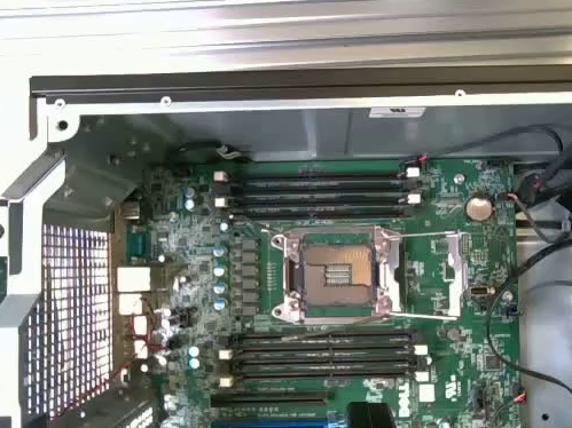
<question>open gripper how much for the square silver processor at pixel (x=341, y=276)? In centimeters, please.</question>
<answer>9 centimeters</answer>
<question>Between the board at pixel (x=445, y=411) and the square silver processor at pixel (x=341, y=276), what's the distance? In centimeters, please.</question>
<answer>13 centimeters</answer>
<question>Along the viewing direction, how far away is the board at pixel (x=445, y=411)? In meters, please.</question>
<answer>0.35 meters</answer>
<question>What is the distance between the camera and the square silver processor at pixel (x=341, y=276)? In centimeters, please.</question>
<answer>36 centimeters</answer>
